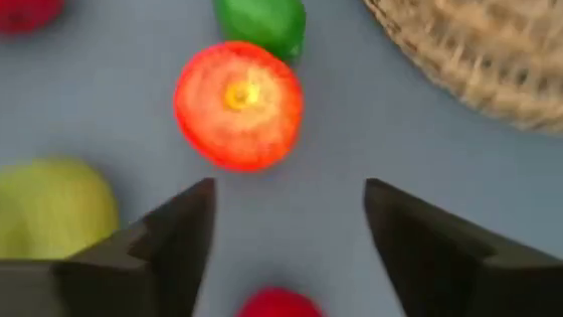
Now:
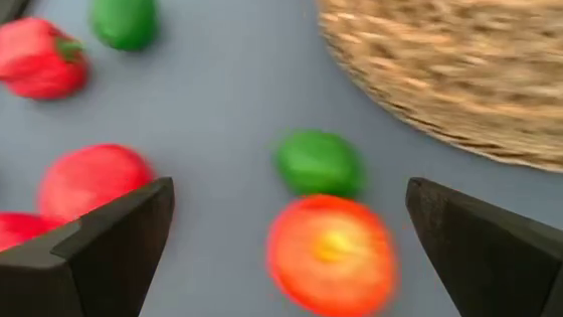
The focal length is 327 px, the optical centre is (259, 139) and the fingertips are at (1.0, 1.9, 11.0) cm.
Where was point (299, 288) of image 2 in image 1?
[194, 129]
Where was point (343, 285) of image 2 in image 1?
[240, 136]
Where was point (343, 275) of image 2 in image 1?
[243, 126]
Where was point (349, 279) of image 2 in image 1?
[248, 132]
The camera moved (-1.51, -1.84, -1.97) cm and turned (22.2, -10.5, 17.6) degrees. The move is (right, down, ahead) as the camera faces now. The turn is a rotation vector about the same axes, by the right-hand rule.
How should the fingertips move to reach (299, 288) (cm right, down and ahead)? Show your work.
In image 1: (194, 129)
Lens distortion: small
Corrected for the turn = (194, 129) rotated by (-22.2, 10.5, -17.6) degrees = (272, 271)
Shift in x = 272 - 299 = -27 px
Pixels from centre = 272 - 259 = 13 px
Depth = (focal length * move right - pixels from centre * move ahead) / shift = (327 * (-1.51) - 13 * (-1.97)) / (-27) = (-493.77 - (-25.61)) / (-27) = -468.16 / (-27) = 17.3 cm
Right of the camera = (x - centre x) * depth / focal length = (299 - 259) * 17.3 / 327 = 2.1 cm
Down from the camera = (y - centre y) * depth / focal length = (288 - 139) * 17.3 / 327 = 7.9 cm
From the fingertips = (right, down, depth) - fingertips = (2.1, 7.9, 17.3) - (1.0, 1.9, 11.0) = (1.1, 6.0, 6.3) cm
Between the fingers? no
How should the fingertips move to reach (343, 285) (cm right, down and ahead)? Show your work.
In image 1: (240, 136)
Lens distortion: small
Corrected for the turn = (240, 136) rotated by (-22.2, 10.5, -17.6) degrees = (322, 264)
Shift in x = 322 - 343 = -21 px
Pixels from centre = 322 - 259 = 63 px
Depth = (focal length * move right - pixels from centre * move ahead) / shift = (327 * (-1.51) - 63 * (-1.97)) / (-21) = (-493.77 - (-124.11)) / (-21) = -369.66 / (-21) = 17.6 cm
Right of the camera = (x - centre x) * depth / focal length = (343 - 259) * 17.6 / 327 = 4.5 cm
Down from the camera = (y - centre y) * depth / focal length = (285 - 139) * 17.6 / 327 = 7.9 cm
From the fingertips = (right, down, depth) - fingertips = (4.5, 7.9, 17.6) - (1.0, 1.9, 11.0) = (3.5, 6.0, 6.6) cm
Between the fingers? no
